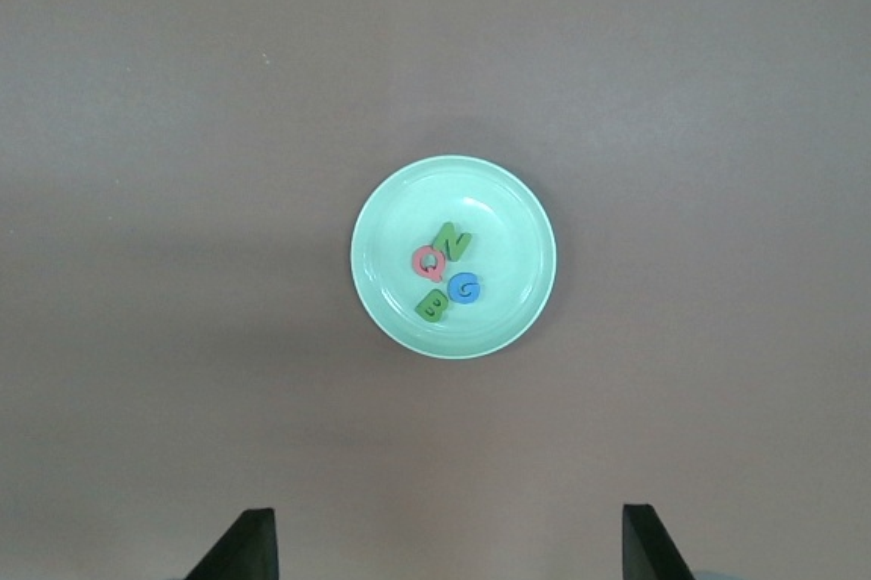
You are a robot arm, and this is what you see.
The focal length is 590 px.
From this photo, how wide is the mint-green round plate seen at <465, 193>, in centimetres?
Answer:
19.7 cm
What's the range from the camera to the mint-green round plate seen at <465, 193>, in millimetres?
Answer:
572 mm
